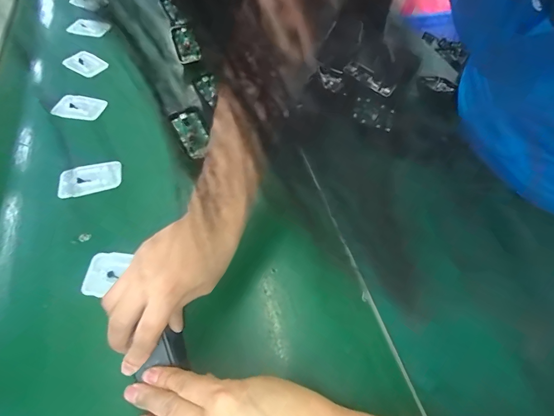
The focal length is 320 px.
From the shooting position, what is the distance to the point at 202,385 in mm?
226

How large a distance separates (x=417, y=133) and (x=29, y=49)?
66.2 cm

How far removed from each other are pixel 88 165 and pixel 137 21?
455 mm

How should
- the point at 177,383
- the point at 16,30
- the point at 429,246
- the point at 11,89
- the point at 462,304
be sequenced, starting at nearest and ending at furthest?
the point at 177,383
the point at 462,304
the point at 429,246
the point at 11,89
the point at 16,30

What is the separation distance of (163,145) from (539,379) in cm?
48.8

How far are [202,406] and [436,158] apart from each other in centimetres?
41.0

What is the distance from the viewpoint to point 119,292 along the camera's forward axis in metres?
0.252

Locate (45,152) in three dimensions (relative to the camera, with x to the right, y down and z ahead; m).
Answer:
(-0.286, -0.068, 0.408)

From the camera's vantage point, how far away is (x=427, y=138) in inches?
17.76

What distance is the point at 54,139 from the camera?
0.421 meters

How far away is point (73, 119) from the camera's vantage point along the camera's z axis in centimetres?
44.4

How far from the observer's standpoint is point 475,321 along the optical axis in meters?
0.353

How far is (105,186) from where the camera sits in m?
0.383

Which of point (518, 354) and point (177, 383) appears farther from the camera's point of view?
point (518, 354)

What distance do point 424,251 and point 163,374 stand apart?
0.343 m

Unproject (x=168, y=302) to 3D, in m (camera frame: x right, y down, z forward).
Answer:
(-0.079, 0.070, 0.238)

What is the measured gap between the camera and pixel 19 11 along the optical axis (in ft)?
2.028

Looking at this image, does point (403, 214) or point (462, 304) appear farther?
point (403, 214)

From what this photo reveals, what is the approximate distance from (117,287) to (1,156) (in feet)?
1.007

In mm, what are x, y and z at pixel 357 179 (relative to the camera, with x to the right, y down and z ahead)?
(125, -44, 486)

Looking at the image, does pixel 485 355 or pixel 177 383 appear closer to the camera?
pixel 177 383

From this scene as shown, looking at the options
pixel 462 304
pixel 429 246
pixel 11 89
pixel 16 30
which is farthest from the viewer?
pixel 16 30

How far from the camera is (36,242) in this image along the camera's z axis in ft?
1.131
